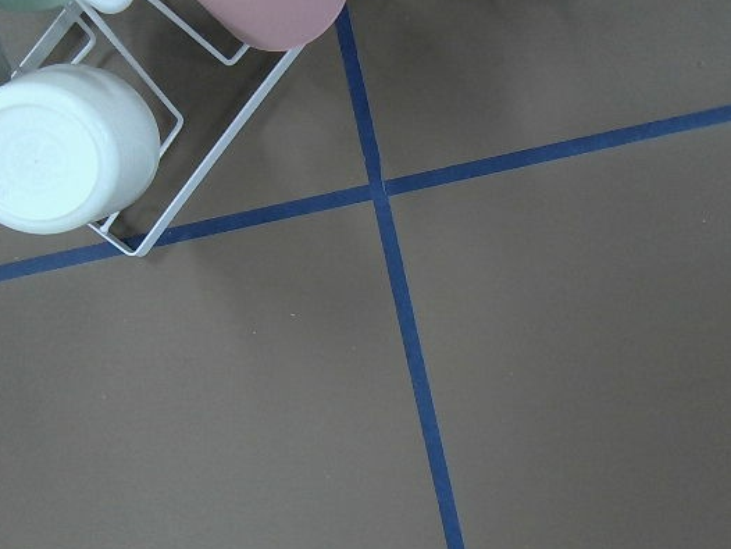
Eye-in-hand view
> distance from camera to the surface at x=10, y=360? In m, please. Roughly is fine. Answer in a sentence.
The range from the camera to the surface at x=10, y=360 is 0.40 meters.
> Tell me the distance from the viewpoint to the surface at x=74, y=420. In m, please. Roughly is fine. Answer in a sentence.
The surface at x=74, y=420 has a depth from the camera of 0.40 meters.
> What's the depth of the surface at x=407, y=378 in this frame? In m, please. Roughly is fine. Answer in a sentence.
The surface at x=407, y=378 lies at roughly 0.39 meters from the camera.
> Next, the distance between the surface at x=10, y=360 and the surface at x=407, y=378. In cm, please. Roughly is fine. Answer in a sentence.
The segment joining the surface at x=10, y=360 and the surface at x=407, y=378 has a length of 24 centimeters.
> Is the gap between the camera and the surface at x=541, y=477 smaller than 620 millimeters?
yes
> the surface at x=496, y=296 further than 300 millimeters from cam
yes
